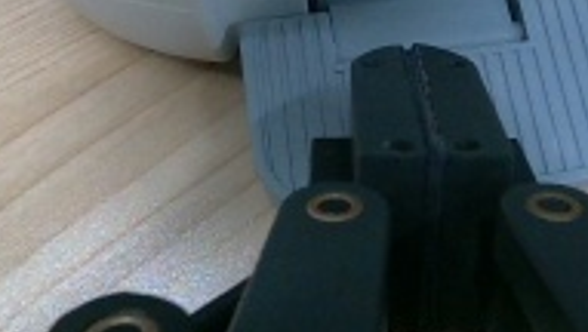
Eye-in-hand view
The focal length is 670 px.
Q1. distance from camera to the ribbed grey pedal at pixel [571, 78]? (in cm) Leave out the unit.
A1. 10.2

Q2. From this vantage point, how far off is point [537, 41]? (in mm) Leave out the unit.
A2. 112

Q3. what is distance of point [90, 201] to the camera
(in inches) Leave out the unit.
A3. 5.0

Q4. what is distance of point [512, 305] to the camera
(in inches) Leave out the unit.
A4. 2.9

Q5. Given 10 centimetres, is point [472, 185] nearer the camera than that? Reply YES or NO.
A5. YES.

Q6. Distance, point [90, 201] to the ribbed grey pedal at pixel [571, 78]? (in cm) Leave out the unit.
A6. 8.7

